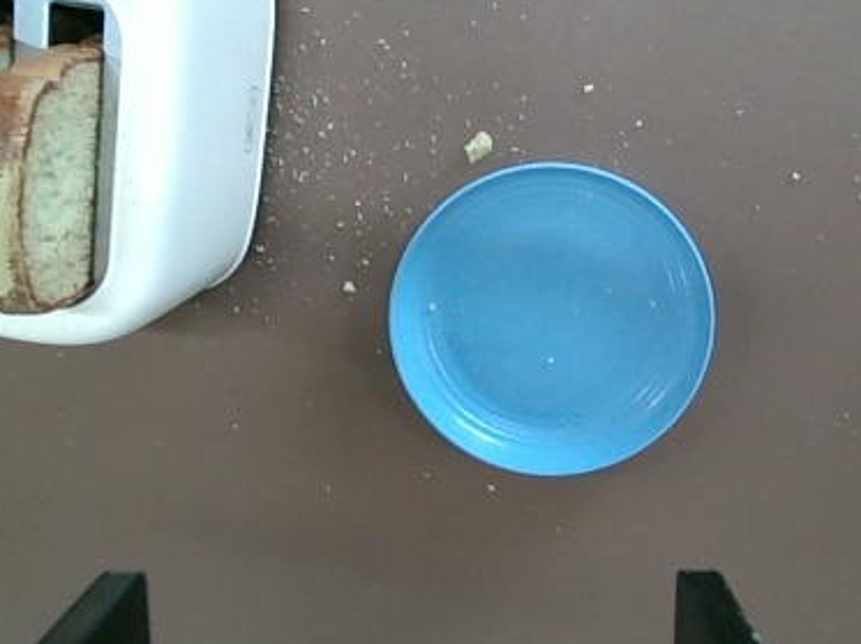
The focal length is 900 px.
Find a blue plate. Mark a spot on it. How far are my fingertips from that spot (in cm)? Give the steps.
Where the fingertips would meet: at (415, 590), depth ≈ 16.4 cm
Blue plate: at (552, 301), depth ≈ 56.2 cm
Ahead = object depth − fingertip depth = 56.2 − 16.4 = 39.8 cm
Right of the fingertips ≈ 6.1 cm
Down from the fingertips ≈ -3.2 cm
Total distance = √(ahead² + right² + down²) = √(39.8² + 6.1² + (-3.2)²) = 40.4 cm
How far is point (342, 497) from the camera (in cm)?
60.6
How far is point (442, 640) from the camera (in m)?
0.62
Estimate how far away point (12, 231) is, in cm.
33.8
